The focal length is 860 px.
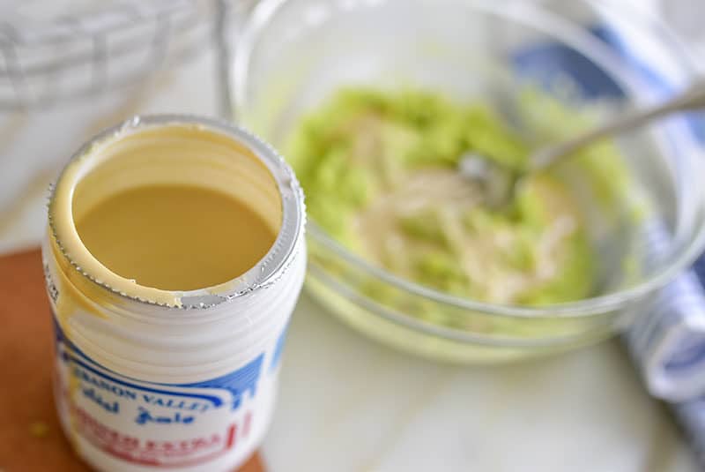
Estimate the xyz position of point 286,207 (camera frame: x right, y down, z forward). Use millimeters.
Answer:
(-28, -12, 366)

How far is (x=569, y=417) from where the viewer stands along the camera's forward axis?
1.87 feet

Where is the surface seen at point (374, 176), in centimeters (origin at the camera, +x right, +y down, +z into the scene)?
(2, -5, 65)

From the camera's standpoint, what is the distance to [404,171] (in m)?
0.66

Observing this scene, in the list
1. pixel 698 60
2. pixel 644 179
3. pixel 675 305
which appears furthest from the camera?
pixel 698 60

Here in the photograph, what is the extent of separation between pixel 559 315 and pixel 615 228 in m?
0.19

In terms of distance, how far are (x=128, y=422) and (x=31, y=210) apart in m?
0.24

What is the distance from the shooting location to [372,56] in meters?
0.74

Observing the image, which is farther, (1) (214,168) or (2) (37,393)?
(2) (37,393)

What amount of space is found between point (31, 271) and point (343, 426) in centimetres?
22

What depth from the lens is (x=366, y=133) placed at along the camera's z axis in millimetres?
677

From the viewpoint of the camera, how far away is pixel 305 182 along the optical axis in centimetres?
63

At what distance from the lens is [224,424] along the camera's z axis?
42 cm

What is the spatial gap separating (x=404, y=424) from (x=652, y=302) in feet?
0.60

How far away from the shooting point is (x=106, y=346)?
1.15ft

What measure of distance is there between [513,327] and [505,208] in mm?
152

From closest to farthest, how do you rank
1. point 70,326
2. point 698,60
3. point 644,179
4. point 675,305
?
point 70,326
point 675,305
point 644,179
point 698,60

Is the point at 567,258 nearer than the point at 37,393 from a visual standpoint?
No

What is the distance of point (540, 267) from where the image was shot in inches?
24.5

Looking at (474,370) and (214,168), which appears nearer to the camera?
(214,168)

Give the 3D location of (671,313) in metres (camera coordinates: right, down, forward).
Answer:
(0.21, 0.05, 0.55)

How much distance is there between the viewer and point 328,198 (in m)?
0.62

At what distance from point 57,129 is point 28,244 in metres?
0.11
